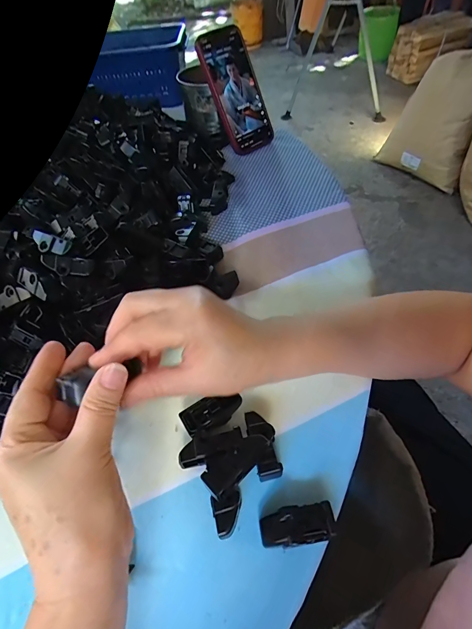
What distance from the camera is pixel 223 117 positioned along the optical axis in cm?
52.7

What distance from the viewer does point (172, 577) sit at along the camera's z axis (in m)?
0.227

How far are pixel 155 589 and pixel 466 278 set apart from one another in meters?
1.638

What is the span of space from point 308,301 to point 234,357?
0.148m

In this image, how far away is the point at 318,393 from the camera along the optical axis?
0.957 ft

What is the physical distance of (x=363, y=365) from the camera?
0.914ft

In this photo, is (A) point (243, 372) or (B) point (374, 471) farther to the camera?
(B) point (374, 471)

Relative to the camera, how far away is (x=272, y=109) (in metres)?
2.526

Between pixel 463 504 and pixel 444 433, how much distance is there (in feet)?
0.317

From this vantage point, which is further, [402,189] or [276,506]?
[402,189]

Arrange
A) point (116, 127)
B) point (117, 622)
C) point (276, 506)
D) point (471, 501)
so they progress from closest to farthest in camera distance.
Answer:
point (117, 622) < point (276, 506) < point (471, 501) < point (116, 127)

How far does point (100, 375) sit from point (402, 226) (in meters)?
1.737

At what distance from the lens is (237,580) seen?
22.4 centimetres

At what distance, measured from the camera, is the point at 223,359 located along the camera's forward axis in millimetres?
216

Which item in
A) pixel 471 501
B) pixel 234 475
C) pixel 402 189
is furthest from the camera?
pixel 402 189

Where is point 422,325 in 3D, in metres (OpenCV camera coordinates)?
(0.150, 0.009, 0.281)

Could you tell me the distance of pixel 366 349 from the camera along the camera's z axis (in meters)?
0.268

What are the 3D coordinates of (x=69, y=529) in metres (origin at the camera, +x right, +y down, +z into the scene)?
(-0.076, 0.099, 0.160)

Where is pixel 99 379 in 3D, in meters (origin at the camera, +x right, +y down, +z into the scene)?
(-0.077, 0.036, 0.195)

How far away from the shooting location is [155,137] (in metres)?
0.493

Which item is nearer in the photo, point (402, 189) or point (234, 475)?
point (234, 475)

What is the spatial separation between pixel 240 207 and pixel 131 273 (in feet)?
0.647

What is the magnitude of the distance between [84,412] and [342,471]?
0.621ft
